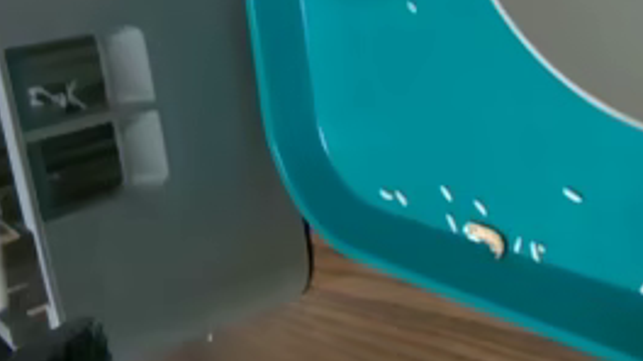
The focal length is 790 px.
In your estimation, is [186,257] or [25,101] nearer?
[25,101]

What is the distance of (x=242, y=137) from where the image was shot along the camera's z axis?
0.319 m

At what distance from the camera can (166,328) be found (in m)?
0.324

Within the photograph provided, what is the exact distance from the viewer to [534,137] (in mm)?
228

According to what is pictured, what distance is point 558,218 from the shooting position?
23.1cm

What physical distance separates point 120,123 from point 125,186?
0.074ft

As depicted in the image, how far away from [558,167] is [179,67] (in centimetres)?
14.7

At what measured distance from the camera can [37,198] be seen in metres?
0.287

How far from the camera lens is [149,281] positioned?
0.312m

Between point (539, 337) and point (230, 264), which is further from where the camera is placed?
point (230, 264)

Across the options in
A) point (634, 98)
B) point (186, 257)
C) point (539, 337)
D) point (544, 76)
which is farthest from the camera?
point (186, 257)

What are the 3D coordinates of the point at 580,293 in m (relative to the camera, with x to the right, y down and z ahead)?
(0.076, 0.033, 0.228)

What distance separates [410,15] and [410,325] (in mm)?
127

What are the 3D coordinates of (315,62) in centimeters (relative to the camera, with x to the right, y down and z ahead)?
(-0.2, -4.5, 30.6)

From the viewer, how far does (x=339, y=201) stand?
314 millimetres

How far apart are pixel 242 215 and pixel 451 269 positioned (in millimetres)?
96

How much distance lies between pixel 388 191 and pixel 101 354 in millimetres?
198

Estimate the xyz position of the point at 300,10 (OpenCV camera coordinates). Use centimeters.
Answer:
(-0.7, -6.5, 30.3)

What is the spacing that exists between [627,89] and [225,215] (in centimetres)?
20.0

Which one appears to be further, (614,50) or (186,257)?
(186,257)

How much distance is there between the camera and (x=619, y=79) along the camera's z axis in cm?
15.2

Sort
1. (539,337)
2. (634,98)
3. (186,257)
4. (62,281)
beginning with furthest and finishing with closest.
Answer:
1. (186,257)
2. (62,281)
3. (539,337)
4. (634,98)

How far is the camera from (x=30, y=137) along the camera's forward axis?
0.281 meters
